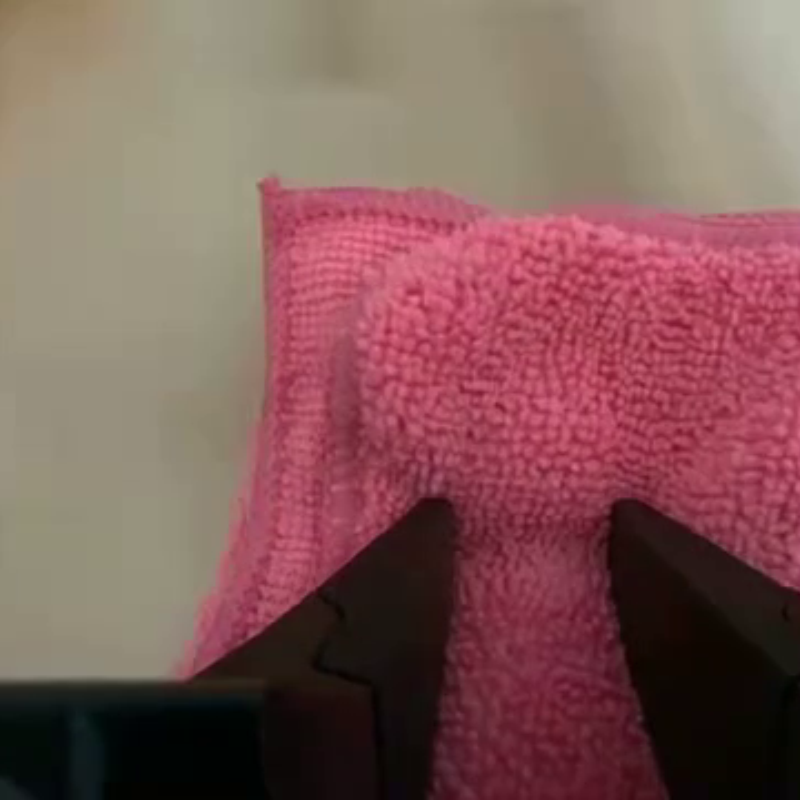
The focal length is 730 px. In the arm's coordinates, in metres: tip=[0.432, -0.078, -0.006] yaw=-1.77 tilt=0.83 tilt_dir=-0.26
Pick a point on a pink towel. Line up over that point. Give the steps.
Pink towel: at (656, 378)
Where the gripper would land: (546, 525)
Error right in the picture ≈ 0.015 m
Error up in the picture ≈ 0.019 m
Picture right, in the arm's axes = (cos(yaw), sin(yaw)) = (cos(-1.77), sin(-1.77)) = (-0.198, -0.980)
Picture up, in the arm's axes = (-sin(yaw), cos(yaw)) = (0.980, -0.198)
Move = error right * picture right + error up * picture up = 0.015 * (-0.198, -0.980) + 0.019 * (0.980, -0.198) = (0.016, -0.018) m
New position = tip + move = (0.432, -0.078) + (0.016, -0.018) = (0.448, -0.096) m
Distance to move = sqrt(0.016^2 + (-0.018)^2) = 0.024 m
Lined up to begin with (within 0.02 m)? 0.024 >= 0.02, so no
